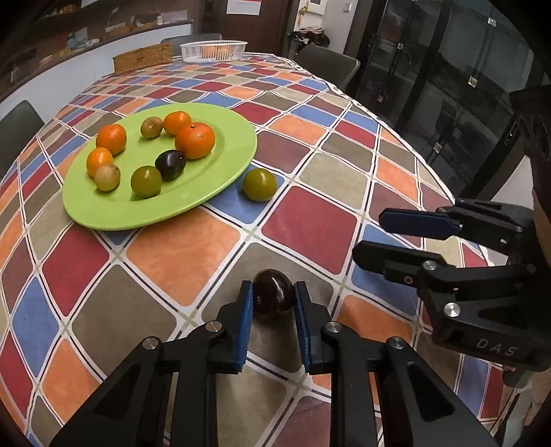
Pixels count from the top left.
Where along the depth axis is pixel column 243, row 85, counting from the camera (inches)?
Around 14.4 in
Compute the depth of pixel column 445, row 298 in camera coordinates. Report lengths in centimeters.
Around 6.2 cm
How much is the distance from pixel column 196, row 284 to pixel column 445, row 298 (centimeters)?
Around 13.7 cm
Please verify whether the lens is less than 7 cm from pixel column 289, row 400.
Nope
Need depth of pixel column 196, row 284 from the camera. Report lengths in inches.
Around 5.0 in
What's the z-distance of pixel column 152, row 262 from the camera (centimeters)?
Around 13.0 cm
